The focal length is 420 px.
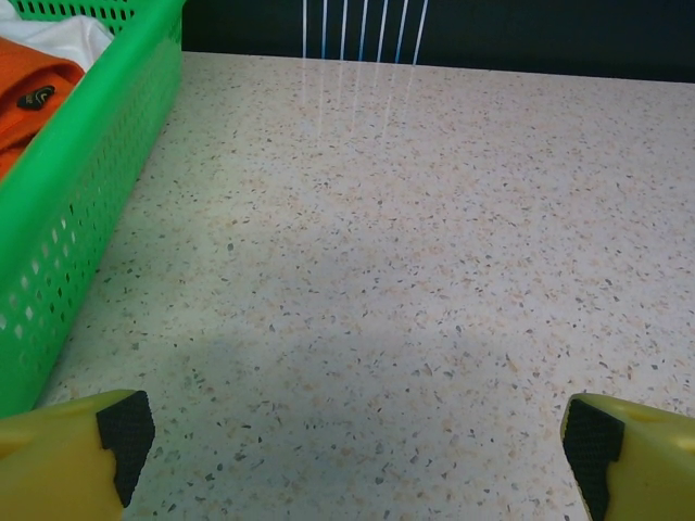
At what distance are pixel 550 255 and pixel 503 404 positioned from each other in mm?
104

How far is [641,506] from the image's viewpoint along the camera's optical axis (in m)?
0.07

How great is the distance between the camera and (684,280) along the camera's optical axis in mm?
242

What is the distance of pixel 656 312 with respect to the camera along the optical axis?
0.734 feet

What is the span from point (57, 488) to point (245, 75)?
1.182 feet

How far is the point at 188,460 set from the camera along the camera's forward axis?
15.7 centimetres

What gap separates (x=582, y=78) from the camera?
0.42 meters

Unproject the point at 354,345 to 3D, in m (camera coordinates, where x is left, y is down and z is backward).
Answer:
(-0.003, 0.040, -0.195)

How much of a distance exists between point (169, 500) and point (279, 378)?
0.06m

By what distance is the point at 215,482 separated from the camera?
0.15 meters

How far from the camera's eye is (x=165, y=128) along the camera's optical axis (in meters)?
0.30

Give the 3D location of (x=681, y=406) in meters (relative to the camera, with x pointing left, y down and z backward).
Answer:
(-0.150, 0.066, -0.188)

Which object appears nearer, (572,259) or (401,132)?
(572,259)

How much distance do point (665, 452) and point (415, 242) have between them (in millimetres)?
184

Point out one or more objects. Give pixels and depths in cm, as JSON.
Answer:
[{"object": "small dark tag", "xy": [35, 98], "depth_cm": 19.8}]

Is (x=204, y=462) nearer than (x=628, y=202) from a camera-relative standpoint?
Yes

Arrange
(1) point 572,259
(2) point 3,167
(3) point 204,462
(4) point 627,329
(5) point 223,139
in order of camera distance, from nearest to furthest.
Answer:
(3) point 204,462 < (2) point 3,167 < (4) point 627,329 < (1) point 572,259 < (5) point 223,139

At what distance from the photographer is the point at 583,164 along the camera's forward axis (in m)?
0.31
